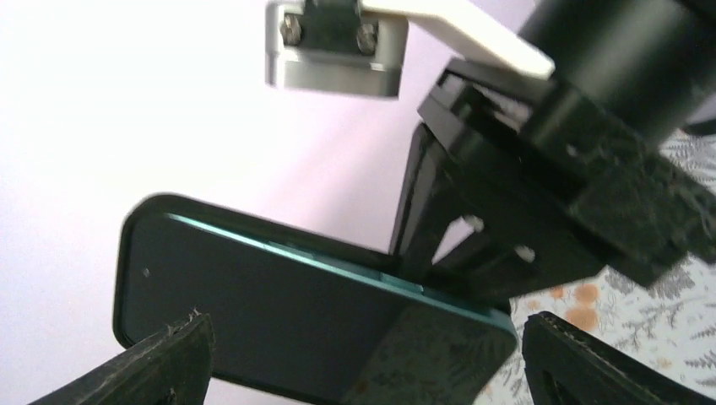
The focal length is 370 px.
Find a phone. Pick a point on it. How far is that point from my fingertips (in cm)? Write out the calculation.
Where the fingertips would meet: pixel (366, 333), depth ≈ 9.5 cm
Phone: pixel (339, 337), depth ≈ 14.1 cm
Forward = object depth − fingertip depth = 14.1 − 9.5 = 4.6 cm
Right of the fingertips ≈ -1.0 cm
Down from the fingertips ≈ 1.8 cm
Distance = √(forward² + right² + down²) = √(4.6² + (-1.0)² + 1.8²) = 5.0 cm
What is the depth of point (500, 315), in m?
0.14
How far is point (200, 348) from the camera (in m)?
0.09
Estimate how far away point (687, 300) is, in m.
0.41
